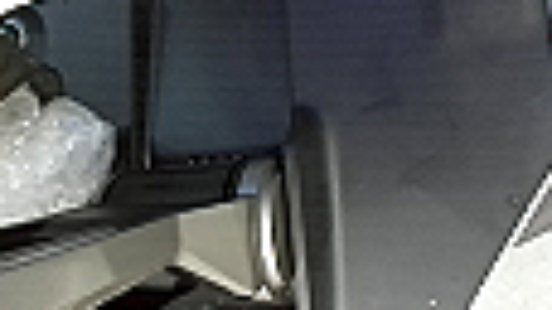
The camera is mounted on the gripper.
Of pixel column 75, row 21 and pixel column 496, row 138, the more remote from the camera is pixel column 75, row 21.
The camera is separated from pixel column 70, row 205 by 367mm.
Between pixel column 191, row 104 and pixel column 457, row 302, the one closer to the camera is pixel column 457, row 302.
